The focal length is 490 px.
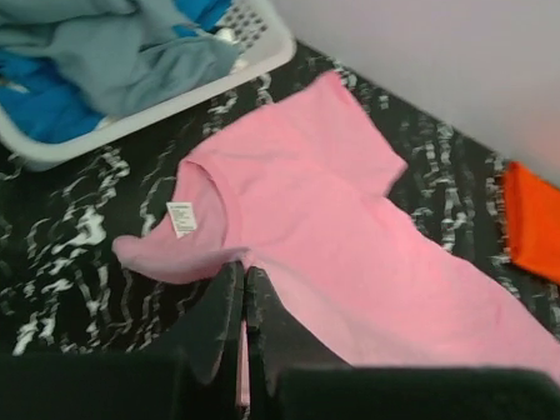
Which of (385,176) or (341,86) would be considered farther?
(341,86)

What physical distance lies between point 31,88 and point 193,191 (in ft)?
0.610

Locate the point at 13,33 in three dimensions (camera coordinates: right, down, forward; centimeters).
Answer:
(-24.5, -16.2, 43.2)

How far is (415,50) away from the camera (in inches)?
29.20

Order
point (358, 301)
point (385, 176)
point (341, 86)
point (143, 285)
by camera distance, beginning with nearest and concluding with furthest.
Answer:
point (143, 285)
point (358, 301)
point (385, 176)
point (341, 86)

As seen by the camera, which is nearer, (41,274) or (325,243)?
(41,274)

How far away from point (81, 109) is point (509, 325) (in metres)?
0.583

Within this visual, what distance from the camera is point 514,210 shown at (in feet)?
2.719

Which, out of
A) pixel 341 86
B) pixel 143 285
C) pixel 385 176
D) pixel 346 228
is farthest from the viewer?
pixel 341 86

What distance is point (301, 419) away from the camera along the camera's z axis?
0.031m

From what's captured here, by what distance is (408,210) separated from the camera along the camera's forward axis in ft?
2.324

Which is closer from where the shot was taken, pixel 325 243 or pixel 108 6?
pixel 108 6

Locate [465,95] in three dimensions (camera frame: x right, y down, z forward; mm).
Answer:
(299, -185, 805)

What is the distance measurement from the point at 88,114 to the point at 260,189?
0.194 m

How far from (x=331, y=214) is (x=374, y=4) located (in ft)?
1.053

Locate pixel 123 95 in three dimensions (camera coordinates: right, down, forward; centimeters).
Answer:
(-14.5, -10.5, 44.2)

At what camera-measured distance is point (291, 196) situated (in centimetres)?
55.0

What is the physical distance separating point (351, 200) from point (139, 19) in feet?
1.027

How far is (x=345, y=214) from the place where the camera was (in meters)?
0.578

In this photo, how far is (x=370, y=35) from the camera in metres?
0.729

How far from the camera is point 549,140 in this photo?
86.7 centimetres

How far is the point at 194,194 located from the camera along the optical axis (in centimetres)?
51.6

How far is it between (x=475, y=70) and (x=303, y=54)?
10.49 inches
